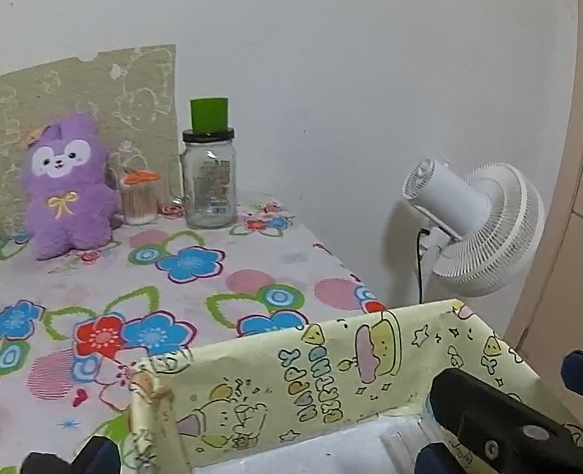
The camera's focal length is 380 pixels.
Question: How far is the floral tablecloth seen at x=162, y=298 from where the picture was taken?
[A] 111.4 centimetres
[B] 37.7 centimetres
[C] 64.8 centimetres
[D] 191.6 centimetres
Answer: [B] 37.7 centimetres

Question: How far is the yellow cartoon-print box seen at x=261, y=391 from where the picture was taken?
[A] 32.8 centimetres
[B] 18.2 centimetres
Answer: [B] 18.2 centimetres

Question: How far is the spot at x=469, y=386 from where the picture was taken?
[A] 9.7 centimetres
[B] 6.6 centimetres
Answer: [A] 9.7 centimetres

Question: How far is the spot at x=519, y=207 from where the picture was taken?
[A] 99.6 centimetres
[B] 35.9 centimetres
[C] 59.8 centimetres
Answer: [C] 59.8 centimetres

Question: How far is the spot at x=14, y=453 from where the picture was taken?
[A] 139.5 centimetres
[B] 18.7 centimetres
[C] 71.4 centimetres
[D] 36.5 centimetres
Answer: [B] 18.7 centimetres

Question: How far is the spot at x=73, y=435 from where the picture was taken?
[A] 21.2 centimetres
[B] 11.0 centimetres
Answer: [A] 21.2 centimetres

